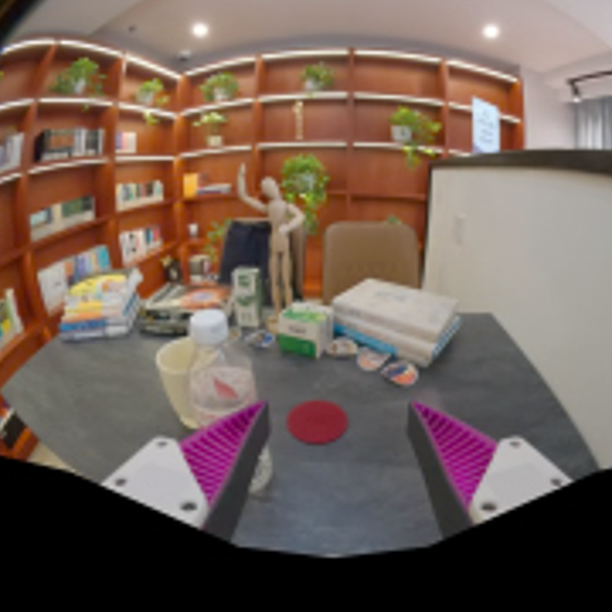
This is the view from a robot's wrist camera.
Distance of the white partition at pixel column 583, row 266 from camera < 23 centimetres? Nope.
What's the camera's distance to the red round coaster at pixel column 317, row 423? About 41.0 centimetres.
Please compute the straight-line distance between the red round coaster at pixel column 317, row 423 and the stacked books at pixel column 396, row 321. About 24.3 centimetres.
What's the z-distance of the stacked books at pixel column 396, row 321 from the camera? About 53.7 centimetres.
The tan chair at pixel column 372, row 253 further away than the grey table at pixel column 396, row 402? Yep.
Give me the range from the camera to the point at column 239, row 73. About 205.7 centimetres.
